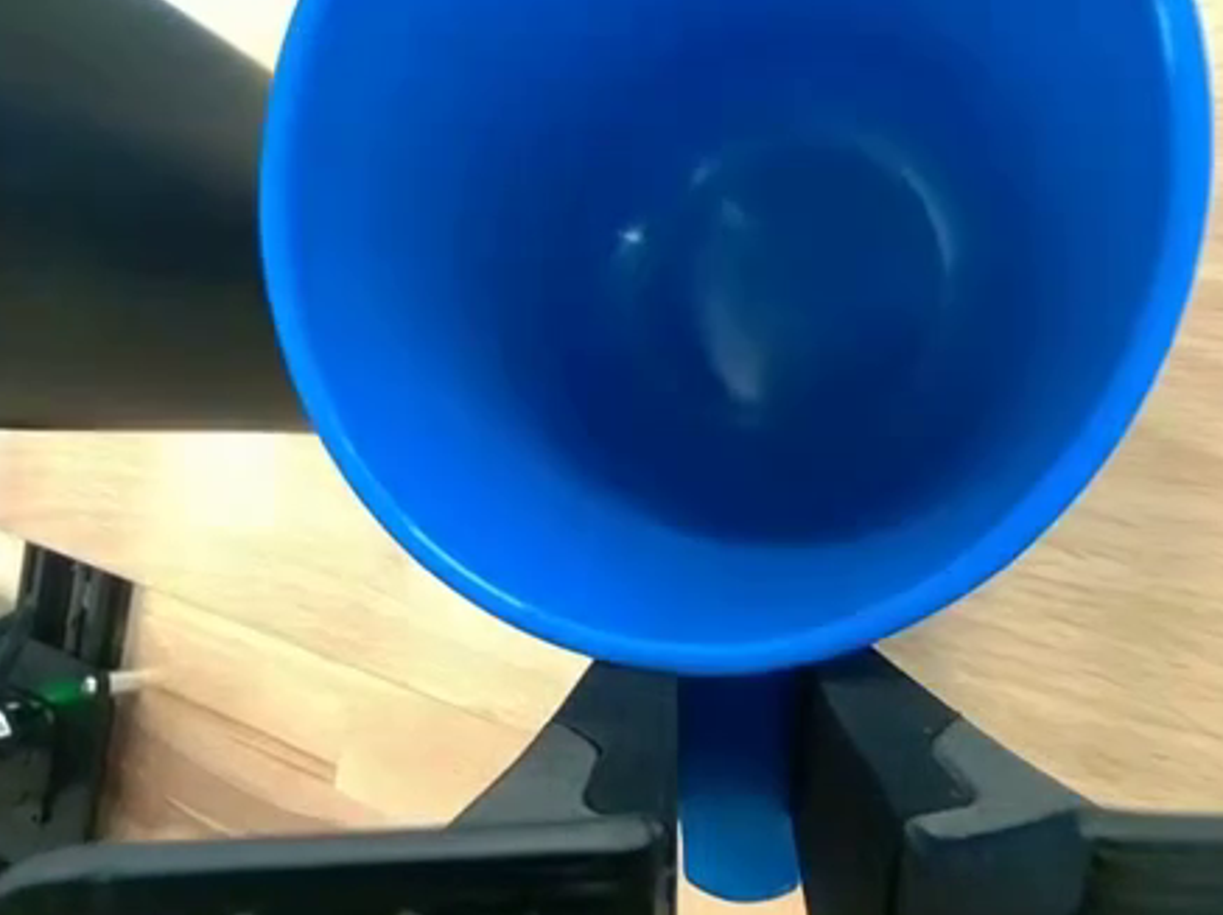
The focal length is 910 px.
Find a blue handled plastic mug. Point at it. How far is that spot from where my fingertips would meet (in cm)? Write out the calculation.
Where the fingertips would meet: pixel (734, 649), depth ≈ 10.9 cm
Blue handled plastic mug: pixel (734, 250), depth ≈ 14.0 cm
Forward = object depth - fingertip depth = 14.0 - 10.9 = 3.1 cm
Right of the fingertips ≈ 0.3 cm
Down from the fingertips ≈ -5.6 cm
Total distance = √(forward² + right² + down²) = √(3.1² + 0.3² + (-5.6)²) = 6.4 cm
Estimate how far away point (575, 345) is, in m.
0.129
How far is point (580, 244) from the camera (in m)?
0.130
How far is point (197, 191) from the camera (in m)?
0.129
